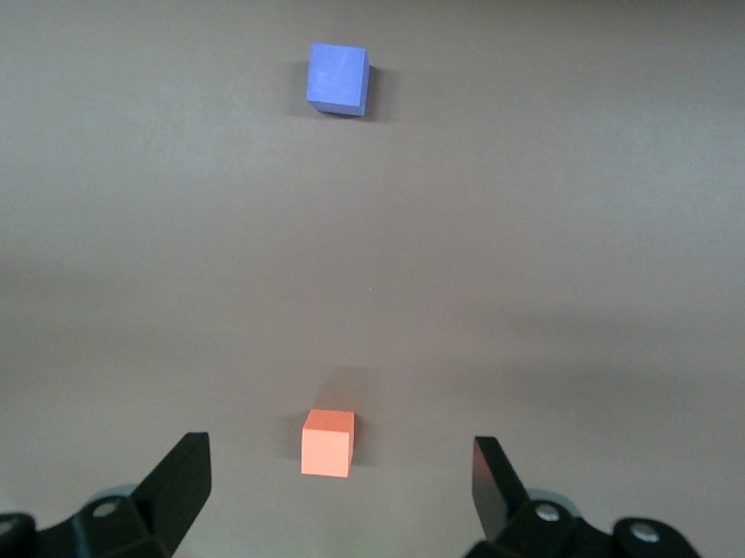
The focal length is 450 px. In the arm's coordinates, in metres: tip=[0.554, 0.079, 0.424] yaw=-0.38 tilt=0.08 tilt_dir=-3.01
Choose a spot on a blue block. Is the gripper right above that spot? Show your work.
Blue block: pixel (338, 69)
Where the gripper would land: (386, 276)
Offset right in the picture ≈ -0.048 m
Offset up in the picture ≈ 0.237 m
Picture right, in the arm's axes = (cos(yaw), sin(yaw)) = (cos(-0.38), sin(-0.38)) = (0.929, -0.371)
Picture up, in the arm's axes = (-sin(yaw), cos(yaw)) = (0.371, 0.929)
Move = offset right × picture right + offset up × picture up = -0.048 × (0.929, -0.371) + 0.237 × (0.371, 0.929) = (0.043, 0.238) m
New position = tip + move = (0.554, 0.079) + (0.043, 0.238) = (0.597, 0.317) m
Distance to move = √(0.043² + 0.238²) = 0.242 m
Lined up (within 0.02 m)? 0.242 ≥ 0.02, so no
